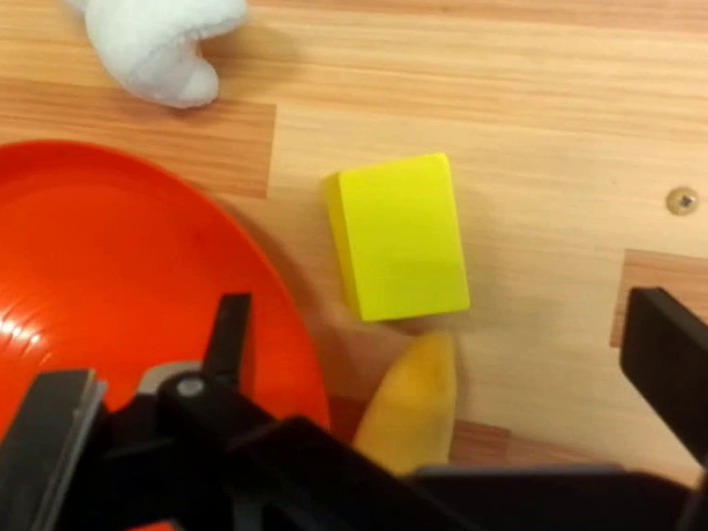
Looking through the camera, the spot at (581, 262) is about 21 cm away.
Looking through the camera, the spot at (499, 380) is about 22 cm away.
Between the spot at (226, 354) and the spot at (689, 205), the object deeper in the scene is the spot at (689, 205).
